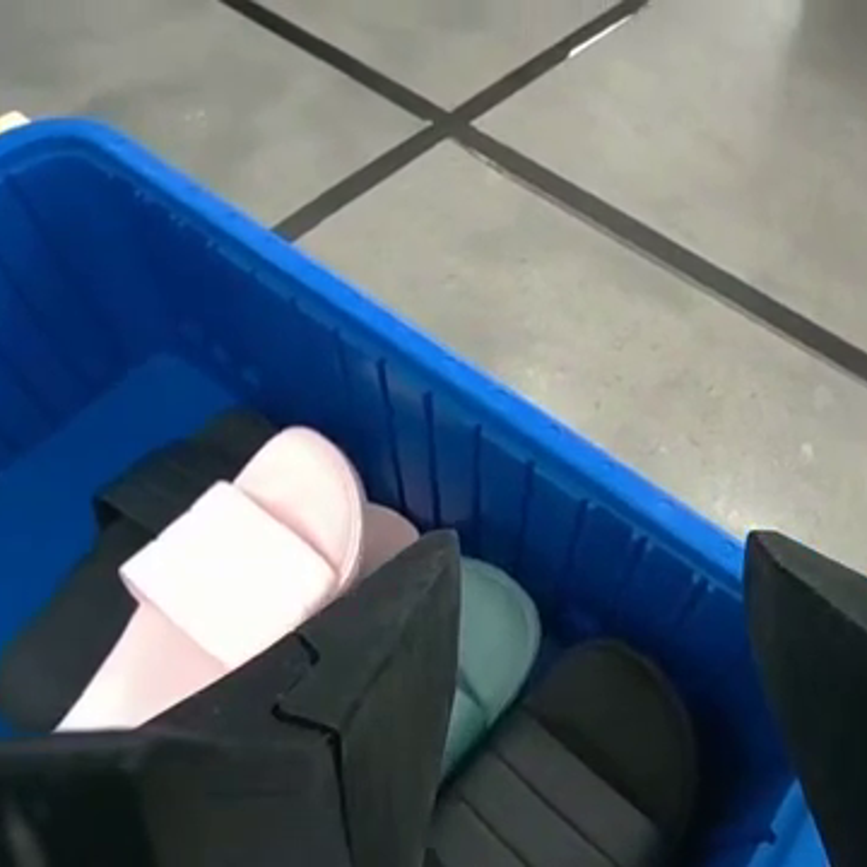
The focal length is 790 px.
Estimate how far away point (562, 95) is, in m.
2.237
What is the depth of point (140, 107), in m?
2.097
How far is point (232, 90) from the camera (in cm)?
216.1
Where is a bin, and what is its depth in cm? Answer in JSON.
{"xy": [46, 309], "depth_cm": 55.2}
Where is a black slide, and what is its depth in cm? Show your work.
Pixel: (569, 795)
Opposite edges: (478, 753), (694, 753)
Span in the image = 694 - 478 = 216 px
Physical span ≈ 10.2 cm
Distance from the camera = focal length × physical span / span in the image = 790 × 10.2 / 216 = 37.3 cm
